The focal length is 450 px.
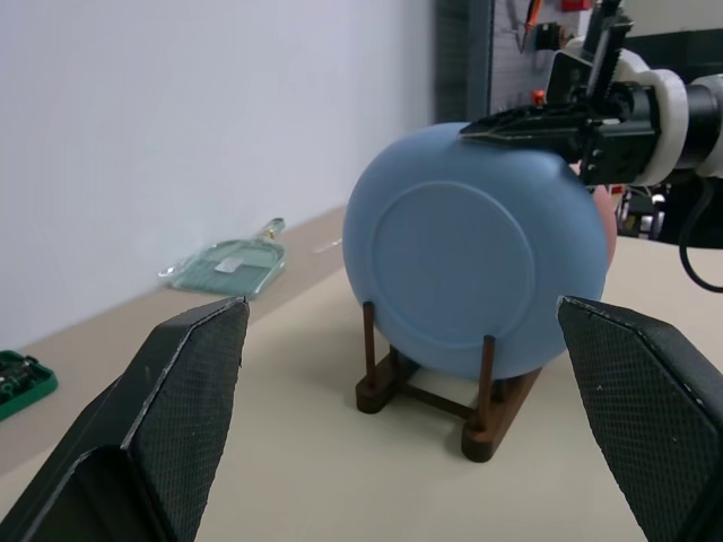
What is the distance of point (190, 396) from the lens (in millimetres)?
71

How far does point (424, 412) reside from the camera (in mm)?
357

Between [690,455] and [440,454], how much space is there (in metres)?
0.27

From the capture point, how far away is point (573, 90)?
11.25 inches

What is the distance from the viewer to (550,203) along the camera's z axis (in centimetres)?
24.9

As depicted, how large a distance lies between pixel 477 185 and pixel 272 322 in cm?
31.8

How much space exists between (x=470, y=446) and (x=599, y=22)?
29.0 centimetres

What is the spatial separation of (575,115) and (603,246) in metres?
0.08

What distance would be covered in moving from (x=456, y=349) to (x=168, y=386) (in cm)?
26.3

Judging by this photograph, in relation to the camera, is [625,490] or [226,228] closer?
[625,490]

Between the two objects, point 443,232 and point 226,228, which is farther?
point 226,228

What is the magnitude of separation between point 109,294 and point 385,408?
0.41 meters

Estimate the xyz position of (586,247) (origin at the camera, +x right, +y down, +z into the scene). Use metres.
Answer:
(0.129, -0.017, 0.253)

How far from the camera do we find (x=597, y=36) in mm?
284

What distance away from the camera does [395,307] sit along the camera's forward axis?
1.064 ft

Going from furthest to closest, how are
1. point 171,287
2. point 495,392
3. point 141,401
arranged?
point 171,287 → point 495,392 → point 141,401

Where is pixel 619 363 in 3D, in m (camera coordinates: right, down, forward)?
(0.045, 0.015, 0.078)

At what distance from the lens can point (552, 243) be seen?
251 mm

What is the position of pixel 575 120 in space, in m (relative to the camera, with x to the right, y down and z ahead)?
(0.124, -0.091, 0.256)

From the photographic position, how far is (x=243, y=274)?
60.8 cm

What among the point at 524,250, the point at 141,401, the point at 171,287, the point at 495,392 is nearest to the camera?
the point at 141,401

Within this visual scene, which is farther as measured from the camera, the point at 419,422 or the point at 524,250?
the point at 419,422

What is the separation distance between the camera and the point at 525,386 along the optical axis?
36.1 centimetres
